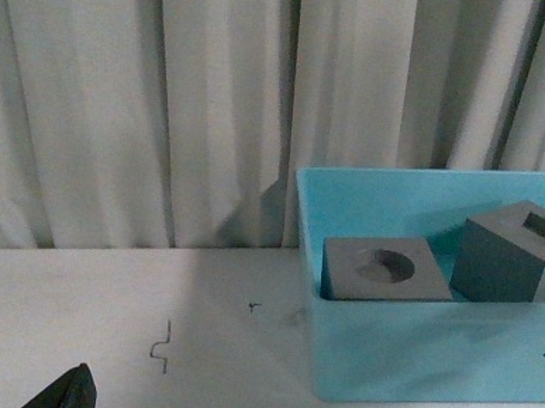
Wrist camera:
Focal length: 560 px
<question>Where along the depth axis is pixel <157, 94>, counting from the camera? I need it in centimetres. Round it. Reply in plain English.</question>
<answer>It's roughly 54 centimetres from the lens.</answer>
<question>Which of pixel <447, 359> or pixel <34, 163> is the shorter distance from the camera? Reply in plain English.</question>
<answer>Pixel <447, 359> is closest.</answer>
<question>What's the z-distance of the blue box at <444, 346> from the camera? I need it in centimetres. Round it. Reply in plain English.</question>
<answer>I'd say 40 centimetres.</answer>
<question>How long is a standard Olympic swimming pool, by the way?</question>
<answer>An Olympic swimming pool is 50 metres long.</answer>
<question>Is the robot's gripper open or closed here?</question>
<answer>Can't tell from this view</answer>
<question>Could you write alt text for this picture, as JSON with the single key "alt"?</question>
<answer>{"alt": "Two dark grey blocks with recesses in them, sitting in a light blue bin in front of pale curtains"}</answer>
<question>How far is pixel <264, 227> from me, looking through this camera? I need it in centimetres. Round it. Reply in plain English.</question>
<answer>Depth: 62 centimetres.</answer>
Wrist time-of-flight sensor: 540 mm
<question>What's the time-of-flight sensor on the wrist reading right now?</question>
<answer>540 mm</answer>
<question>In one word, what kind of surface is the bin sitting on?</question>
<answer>Table</answer>
